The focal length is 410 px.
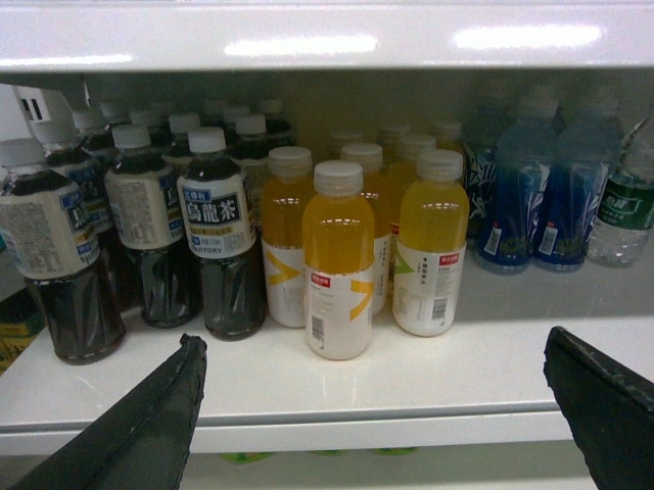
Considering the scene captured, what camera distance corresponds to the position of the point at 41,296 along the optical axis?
1.129 ft

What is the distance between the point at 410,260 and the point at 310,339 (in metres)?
0.120

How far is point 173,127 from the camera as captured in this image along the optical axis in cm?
39.9

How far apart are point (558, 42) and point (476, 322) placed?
1.001 ft

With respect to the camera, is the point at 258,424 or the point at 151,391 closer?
the point at 151,391

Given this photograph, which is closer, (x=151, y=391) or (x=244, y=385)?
(x=151, y=391)

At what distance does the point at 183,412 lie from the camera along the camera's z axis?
85mm

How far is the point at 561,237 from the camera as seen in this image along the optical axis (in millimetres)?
509

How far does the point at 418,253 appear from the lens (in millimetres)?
372

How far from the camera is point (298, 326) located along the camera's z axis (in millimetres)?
423

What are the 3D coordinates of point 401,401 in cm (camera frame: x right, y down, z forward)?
(5.6, 12.5, 34.9)

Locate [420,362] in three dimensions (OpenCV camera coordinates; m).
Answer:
(0.081, 0.102, 0.388)

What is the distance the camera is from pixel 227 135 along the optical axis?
0.413 metres

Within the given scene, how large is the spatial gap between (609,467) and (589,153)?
0.479 m

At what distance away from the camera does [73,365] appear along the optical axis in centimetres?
38.5

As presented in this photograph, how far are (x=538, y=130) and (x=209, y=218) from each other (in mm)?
368

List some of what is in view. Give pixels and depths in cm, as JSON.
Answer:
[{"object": "overhead shelf lip", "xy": [307, 36], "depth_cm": 19.0}, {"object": "white shelf board", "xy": [410, 384], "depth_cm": 36.6}, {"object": "blue-tinted bottles", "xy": [516, 193], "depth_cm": 47.9}, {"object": "green wrap label", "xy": [621, 203], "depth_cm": 50.3}]

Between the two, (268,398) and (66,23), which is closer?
(66,23)
